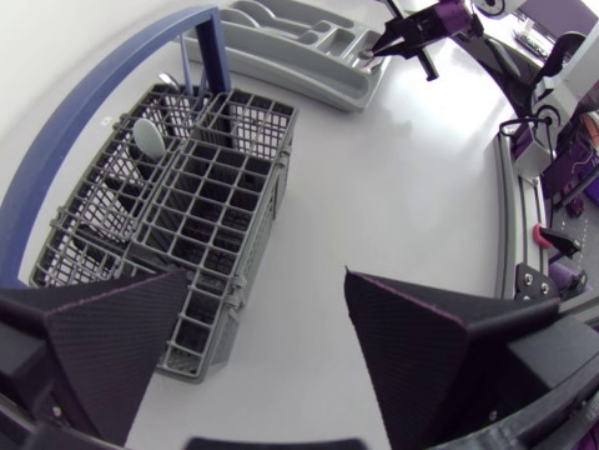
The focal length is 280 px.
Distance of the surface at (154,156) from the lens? 186mm
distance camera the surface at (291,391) 233mm
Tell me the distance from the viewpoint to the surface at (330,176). 341mm
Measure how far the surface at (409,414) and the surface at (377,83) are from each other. 439mm
